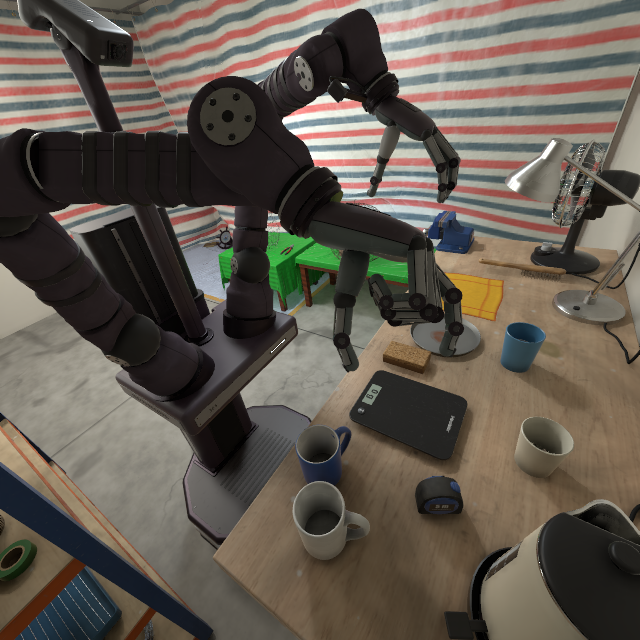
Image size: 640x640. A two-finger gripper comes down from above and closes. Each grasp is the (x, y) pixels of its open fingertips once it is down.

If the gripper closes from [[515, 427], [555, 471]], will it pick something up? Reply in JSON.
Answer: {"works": true}

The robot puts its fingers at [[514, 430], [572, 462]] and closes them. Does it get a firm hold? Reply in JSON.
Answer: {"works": true}

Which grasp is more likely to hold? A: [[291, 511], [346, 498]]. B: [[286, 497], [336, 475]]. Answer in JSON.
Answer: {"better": "A", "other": "slips"}

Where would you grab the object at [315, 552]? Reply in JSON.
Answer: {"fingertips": [[300, 548], [351, 525]]}

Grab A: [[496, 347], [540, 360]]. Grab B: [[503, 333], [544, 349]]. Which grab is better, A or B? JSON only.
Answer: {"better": "B", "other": "slips"}

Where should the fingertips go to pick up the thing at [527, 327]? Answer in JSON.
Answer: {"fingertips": [[500, 336], [544, 348]]}

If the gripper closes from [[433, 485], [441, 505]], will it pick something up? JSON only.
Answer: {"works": false, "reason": "too_narrow"}

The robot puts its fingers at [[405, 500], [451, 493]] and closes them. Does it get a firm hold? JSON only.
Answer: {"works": false, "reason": "finger_hits_object"}

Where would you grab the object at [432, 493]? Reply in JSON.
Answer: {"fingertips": [[430, 474], [445, 518]]}

